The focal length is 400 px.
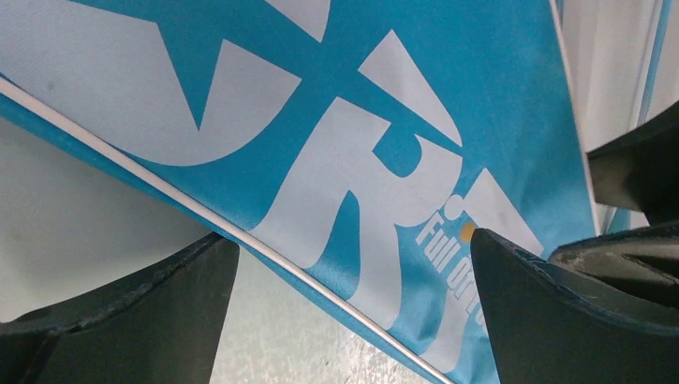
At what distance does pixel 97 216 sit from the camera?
127 mm

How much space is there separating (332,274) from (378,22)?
0.329 ft

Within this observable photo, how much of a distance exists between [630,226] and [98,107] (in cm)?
43.3

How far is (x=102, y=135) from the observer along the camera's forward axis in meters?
0.113

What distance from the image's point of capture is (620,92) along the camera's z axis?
0.332 metres

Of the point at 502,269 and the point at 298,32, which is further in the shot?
the point at 298,32

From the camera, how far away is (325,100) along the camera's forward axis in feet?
0.489

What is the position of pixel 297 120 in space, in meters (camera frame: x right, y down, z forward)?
(-0.015, -0.026, 0.144)

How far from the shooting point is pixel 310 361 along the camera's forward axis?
19.1 cm

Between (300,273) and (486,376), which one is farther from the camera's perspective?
(486,376)

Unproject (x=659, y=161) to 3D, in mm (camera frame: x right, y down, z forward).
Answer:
(193, -18, 232)

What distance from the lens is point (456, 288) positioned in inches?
8.37

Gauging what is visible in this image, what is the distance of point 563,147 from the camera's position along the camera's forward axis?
0.226m

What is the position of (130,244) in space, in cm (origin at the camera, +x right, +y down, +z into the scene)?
(-6.8, 1.7, 13.4)

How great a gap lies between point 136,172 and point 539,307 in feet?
0.374

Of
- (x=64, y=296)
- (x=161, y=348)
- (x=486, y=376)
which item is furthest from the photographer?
(x=486, y=376)

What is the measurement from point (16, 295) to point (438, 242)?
164 millimetres

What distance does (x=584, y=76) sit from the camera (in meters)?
0.288

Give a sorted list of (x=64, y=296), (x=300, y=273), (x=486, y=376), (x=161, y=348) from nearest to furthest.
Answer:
(x=161, y=348) → (x=64, y=296) → (x=300, y=273) → (x=486, y=376)

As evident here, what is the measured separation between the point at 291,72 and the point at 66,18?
2.49 inches

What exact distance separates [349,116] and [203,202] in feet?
0.207

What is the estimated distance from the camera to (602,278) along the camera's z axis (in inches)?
8.27

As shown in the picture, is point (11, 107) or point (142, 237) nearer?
point (11, 107)
